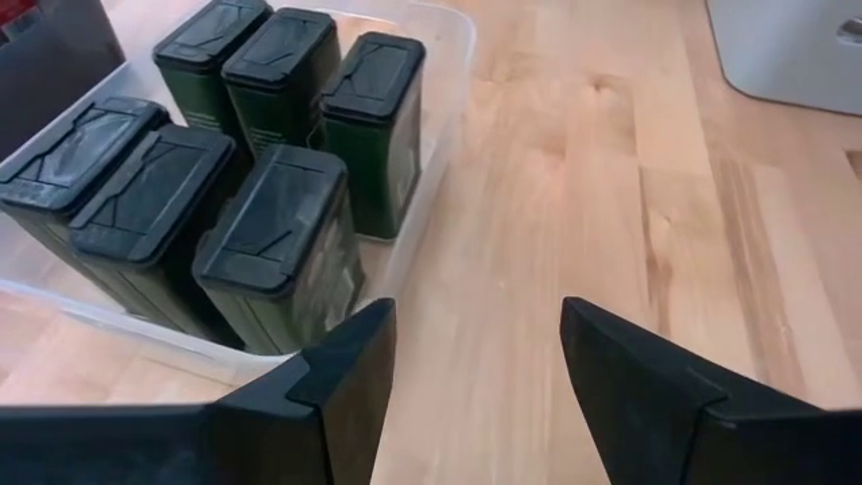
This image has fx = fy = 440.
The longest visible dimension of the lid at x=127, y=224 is 5 cm.
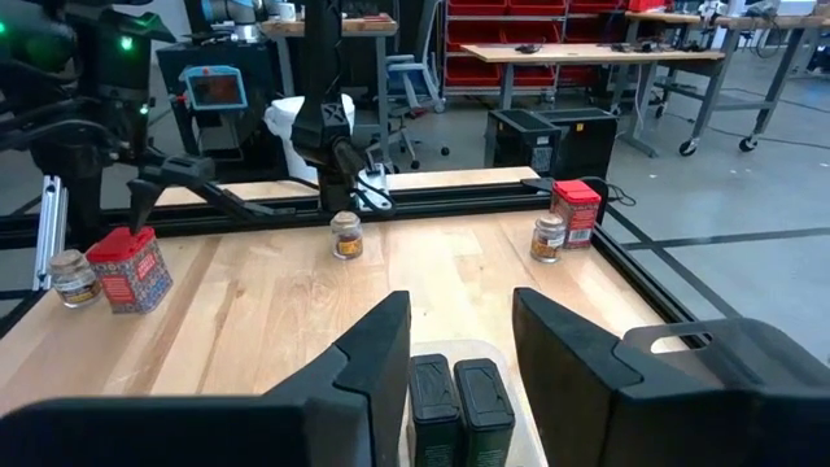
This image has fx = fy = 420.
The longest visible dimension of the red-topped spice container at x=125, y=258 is 10 cm.
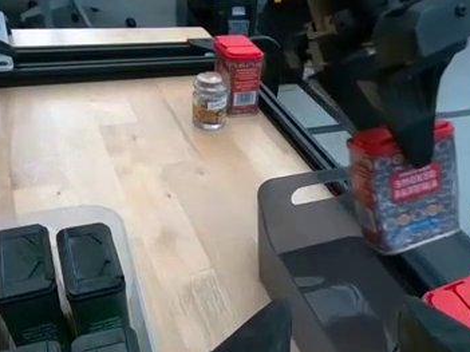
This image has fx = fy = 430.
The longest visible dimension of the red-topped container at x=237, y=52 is 10 cm.
